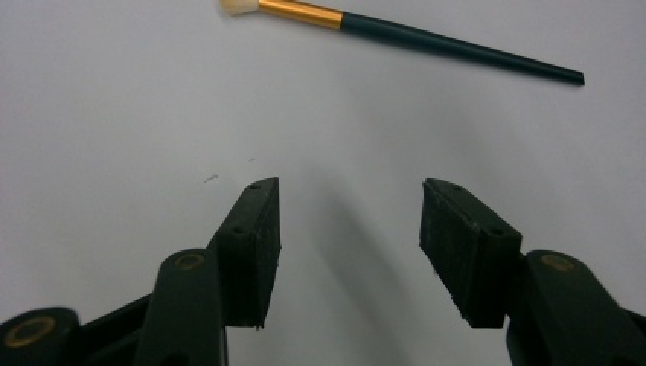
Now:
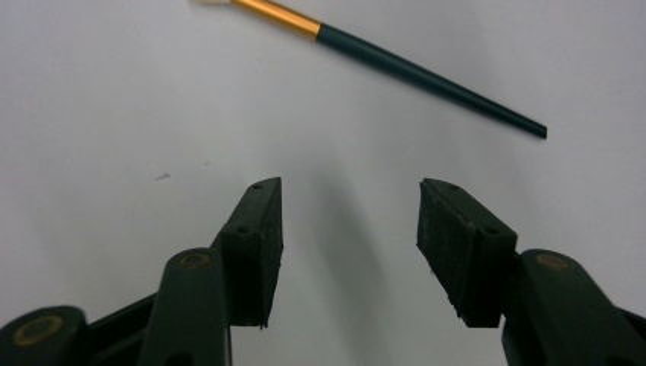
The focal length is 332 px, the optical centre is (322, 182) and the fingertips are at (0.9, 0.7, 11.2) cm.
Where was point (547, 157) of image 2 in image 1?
[587, 107]
